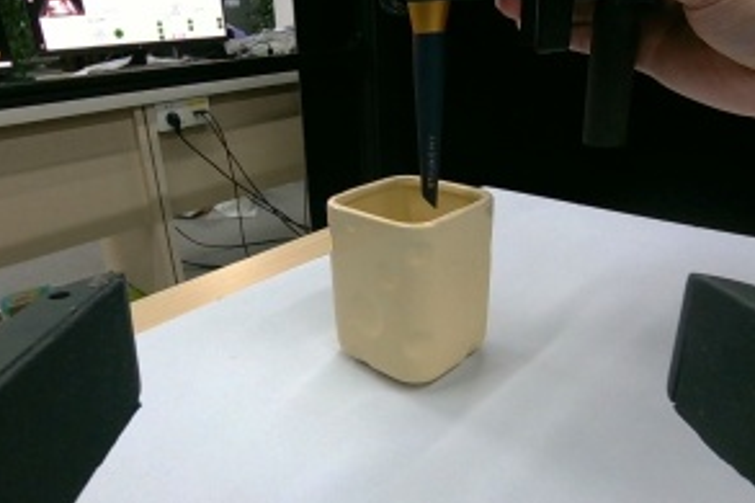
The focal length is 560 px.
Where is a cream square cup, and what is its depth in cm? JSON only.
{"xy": [410, 279], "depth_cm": 30.7}
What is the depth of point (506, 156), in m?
1.301
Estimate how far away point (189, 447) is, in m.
0.306
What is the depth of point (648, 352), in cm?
36.8
